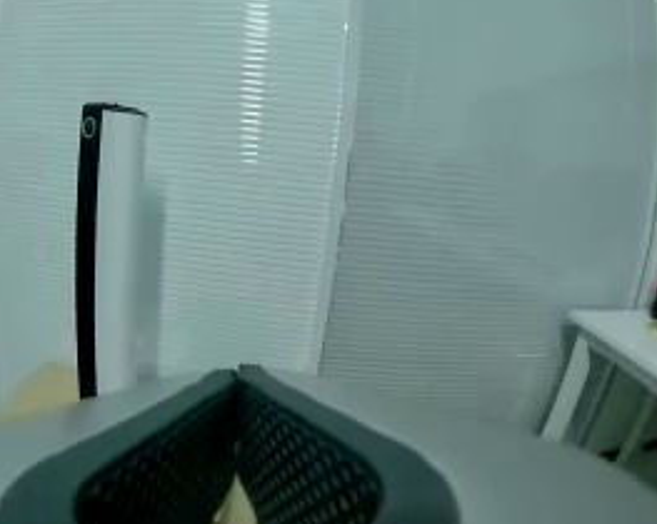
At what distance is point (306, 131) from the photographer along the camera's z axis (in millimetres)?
990

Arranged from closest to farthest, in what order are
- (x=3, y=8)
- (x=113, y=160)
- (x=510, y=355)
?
(x=113, y=160) < (x=3, y=8) < (x=510, y=355)

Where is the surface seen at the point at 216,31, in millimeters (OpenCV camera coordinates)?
(-287, -628, 871)

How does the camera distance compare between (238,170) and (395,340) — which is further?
(395,340)

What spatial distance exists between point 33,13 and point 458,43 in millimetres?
1298

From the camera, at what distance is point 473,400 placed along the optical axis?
52.22 inches

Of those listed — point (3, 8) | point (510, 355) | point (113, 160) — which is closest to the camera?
point (113, 160)

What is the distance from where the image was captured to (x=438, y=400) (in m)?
1.305

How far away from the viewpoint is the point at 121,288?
76.9 cm

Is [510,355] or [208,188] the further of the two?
[510,355]

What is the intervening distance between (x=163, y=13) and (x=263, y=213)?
64.6 cm

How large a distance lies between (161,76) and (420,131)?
75.2cm

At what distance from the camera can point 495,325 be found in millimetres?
1246

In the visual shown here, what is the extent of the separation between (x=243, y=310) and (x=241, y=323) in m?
0.042

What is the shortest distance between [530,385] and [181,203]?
4.387 feet

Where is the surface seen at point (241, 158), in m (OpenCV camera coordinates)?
(-0.235, -0.282, 0.987)

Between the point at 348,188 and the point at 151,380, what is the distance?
88.1 cm

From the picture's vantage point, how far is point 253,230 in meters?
1.052

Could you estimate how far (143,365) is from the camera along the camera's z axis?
113.9 cm

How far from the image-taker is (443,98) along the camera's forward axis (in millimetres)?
1016

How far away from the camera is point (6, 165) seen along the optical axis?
0.880 metres

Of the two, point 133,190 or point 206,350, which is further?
point 206,350

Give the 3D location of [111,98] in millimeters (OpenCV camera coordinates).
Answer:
(-606, -454, 879)
